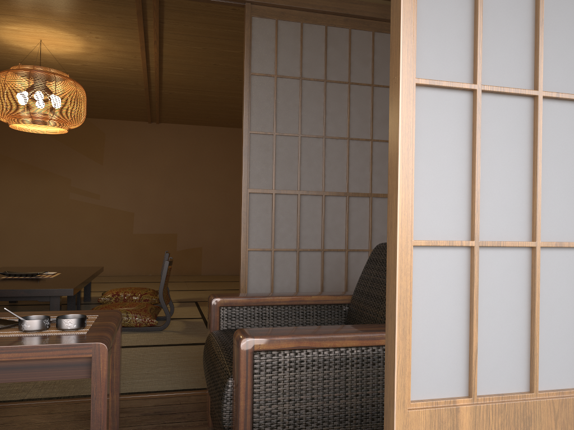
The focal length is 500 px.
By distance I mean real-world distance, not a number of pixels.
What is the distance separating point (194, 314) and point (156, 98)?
326 cm

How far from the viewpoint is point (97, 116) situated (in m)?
7.75

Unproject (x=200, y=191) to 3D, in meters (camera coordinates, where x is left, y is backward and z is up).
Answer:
(1.44, -8.29, 0.55)

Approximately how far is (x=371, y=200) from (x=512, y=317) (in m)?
1.63

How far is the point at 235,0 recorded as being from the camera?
8.06ft

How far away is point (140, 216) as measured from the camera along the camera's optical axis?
8.05m

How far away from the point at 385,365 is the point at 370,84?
2047 mm

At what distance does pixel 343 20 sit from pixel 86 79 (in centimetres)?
416

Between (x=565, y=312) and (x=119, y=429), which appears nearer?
(x=119, y=429)

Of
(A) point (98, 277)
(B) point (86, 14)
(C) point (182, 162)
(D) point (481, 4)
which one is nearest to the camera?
(D) point (481, 4)

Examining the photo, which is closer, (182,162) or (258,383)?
(258,383)

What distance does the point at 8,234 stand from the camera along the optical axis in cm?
756

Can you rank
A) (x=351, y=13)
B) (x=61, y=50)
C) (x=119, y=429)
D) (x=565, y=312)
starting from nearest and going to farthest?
(x=119, y=429) < (x=351, y=13) < (x=565, y=312) < (x=61, y=50)

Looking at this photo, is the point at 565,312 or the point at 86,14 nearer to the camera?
the point at 565,312

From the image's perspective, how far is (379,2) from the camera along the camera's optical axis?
8.91 ft

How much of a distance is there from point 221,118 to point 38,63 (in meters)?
2.98

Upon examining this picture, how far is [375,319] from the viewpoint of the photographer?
6.05 ft

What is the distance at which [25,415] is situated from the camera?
2105mm

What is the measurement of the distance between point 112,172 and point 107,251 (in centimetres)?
126

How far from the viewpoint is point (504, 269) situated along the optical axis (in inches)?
140

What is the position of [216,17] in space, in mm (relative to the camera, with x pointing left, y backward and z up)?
(566, -3999, 1670)

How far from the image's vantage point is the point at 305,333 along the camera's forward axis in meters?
1.35

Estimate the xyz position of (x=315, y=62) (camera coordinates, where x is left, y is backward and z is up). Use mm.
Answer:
(-190, -3339, 1093)
